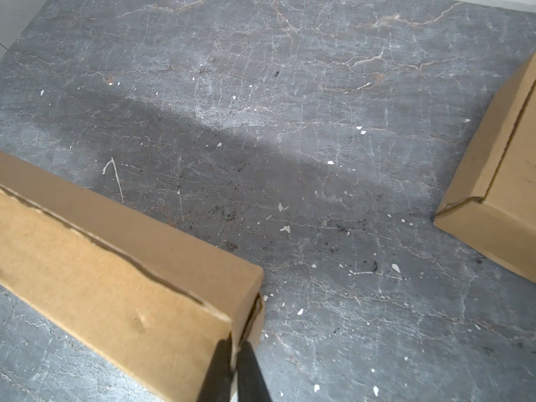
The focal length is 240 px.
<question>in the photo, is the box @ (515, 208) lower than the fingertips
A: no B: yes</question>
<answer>A</answer>
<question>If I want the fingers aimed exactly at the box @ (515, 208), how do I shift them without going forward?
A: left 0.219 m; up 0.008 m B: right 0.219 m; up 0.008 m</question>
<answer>B</answer>
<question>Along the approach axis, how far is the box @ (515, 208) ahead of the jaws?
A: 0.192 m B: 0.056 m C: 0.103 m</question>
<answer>C</answer>
